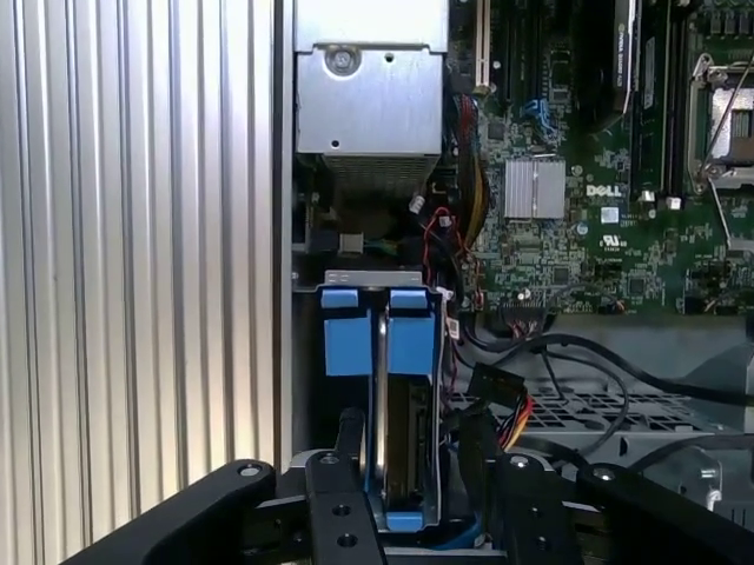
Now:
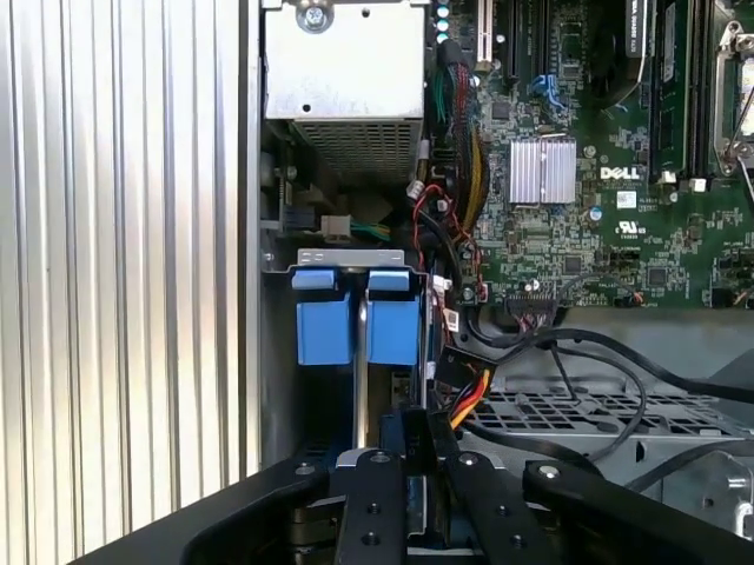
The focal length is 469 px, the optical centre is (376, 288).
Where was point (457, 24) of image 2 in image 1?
[456, 49]
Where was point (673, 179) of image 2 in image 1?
[652, 198]
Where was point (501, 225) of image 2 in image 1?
[496, 238]
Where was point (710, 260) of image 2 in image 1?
[684, 271]
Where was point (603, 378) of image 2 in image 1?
[587, 378]
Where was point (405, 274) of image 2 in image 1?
[423, 293]
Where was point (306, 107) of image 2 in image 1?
[335, 143]
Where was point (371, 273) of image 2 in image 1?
[392, 293]
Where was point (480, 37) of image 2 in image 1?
[478, 63]
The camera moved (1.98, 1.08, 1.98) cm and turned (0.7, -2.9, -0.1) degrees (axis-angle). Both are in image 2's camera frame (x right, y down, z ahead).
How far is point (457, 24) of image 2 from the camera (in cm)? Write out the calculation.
Same point in image 1: (456, 49)
Lens distortion: small
With the camera's turn undone = (456, 49) rotated by (-0.7, 2.9, 0.1) degrees = (481, 54)
Shift in y = 54 - 24 = 30 px
Pixels from centre = 54 - 288 = -234 px
Depth = (focal length · move down - pixels from centre · move ahead) / shift = (469 · 1.08 - (-234) · 1.98) / 30 = (506.52 - (-463.32)) / 30 = 969.84 / 30 = 32.3 cm
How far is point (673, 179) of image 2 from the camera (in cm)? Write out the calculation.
Same point in image 1: (652, 198)
Lens distortion: small
With the camera's turn undone = (652, 198) rotated by (-0.7, 2.9, 0.1) degrees = (684, 202)
Shift in y = 202 - 179 = 23 px
Pixels from centre = 202 - 288 = -86 px
Depth = (focal length · move down - pixels from centre · move ahead) / shift = (469 · 1.08 - (-86) · 1.98) / 23 = (506.52 - (-170.28)) / 23 = 676.8 / 23 = 29.4 cm
